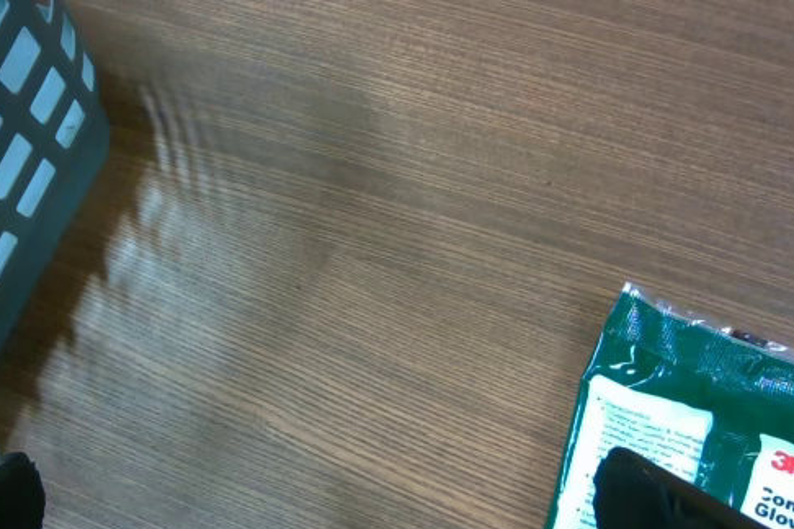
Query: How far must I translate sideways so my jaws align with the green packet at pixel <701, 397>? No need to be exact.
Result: right 17 centimeters
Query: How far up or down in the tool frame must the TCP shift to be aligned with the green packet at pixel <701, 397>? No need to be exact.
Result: down 7 centimeters
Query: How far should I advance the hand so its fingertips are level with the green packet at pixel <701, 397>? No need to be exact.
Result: approx. 12 centimeters
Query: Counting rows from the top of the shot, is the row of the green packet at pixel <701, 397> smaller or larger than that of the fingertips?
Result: smaller
